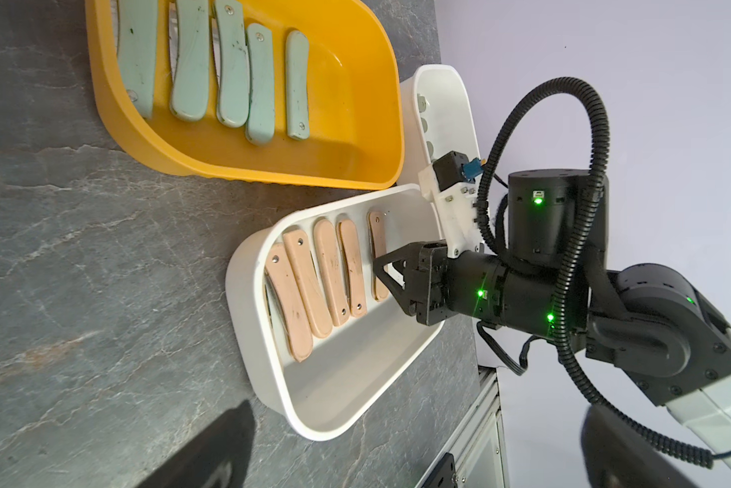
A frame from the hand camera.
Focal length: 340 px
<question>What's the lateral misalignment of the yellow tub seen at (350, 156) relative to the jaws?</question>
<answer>left by 2.4in</answer>
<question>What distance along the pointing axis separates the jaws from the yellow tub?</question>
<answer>12.1in</answer>
